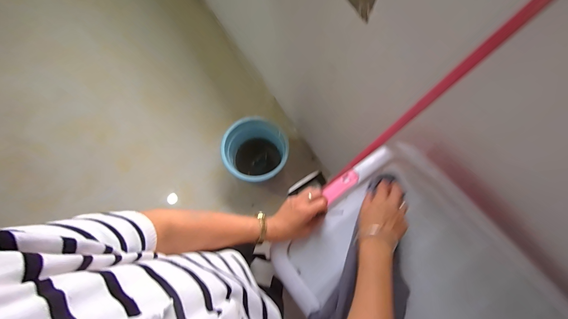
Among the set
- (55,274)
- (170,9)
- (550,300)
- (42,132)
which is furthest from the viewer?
(170,9)

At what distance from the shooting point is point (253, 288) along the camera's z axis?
39.5 centimetres

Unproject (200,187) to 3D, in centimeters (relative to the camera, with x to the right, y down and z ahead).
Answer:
(-60.8, 20.7, 185.7)

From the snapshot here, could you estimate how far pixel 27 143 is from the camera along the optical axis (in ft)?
6.005

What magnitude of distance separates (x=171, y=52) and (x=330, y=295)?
262.7 centimetres

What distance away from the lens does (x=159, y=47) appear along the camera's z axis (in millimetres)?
2438

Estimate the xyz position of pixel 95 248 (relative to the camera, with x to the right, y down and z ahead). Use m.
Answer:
(-0.175, 0.082, 0.236)

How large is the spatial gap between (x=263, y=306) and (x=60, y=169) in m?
2.246

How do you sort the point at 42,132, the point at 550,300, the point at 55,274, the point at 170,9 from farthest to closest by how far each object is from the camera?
the point at 170,9 → the point at 42,132 → the point at 550,300 → the point at 55,274

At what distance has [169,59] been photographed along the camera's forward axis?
8.157ft

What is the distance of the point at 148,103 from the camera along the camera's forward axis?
2131 mm

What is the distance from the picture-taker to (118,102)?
209.2 cm

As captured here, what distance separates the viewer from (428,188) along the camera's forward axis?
54.2cm

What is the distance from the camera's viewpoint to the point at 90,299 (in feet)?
0.623

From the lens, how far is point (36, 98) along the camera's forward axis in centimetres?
189.2

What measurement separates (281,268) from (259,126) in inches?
37.47

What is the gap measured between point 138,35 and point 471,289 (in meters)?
2.887

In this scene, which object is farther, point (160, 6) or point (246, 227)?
point (160, 6)

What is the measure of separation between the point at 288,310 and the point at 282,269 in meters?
0.982

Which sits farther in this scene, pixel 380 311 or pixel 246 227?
pixel 246 227

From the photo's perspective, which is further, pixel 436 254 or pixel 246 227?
pixel 436 254

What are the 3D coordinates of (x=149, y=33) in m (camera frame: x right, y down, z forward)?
(-1.247, -1.177, 2.375)

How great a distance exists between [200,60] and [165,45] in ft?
1.108
